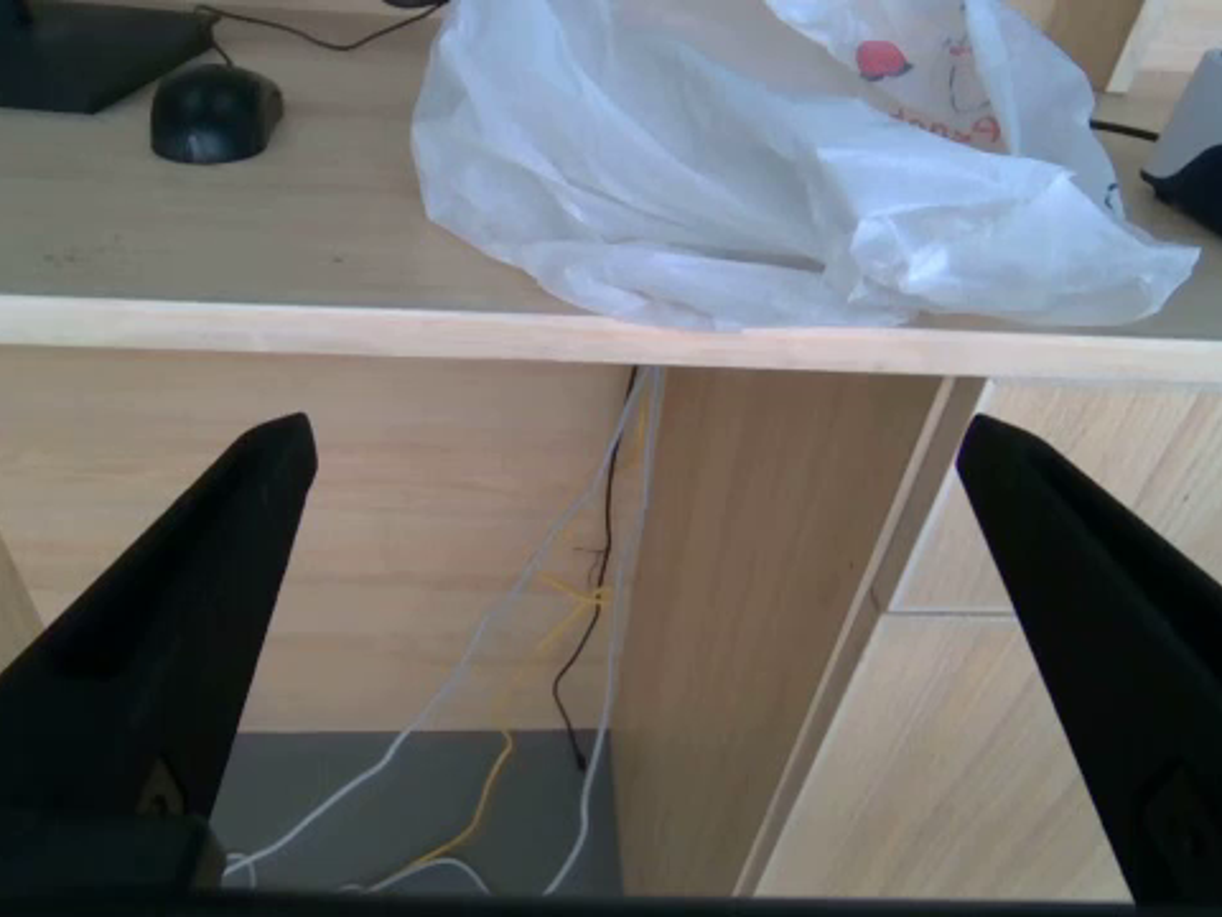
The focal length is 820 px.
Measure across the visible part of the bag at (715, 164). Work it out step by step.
Real size ≈ 28.3 cm
Opposite edges: (416, 164), (1111, 164)
Size in the image = 1111 - 416 = 695 px
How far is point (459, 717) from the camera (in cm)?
117.5
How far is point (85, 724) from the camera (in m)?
0.069
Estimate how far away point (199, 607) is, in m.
0.085
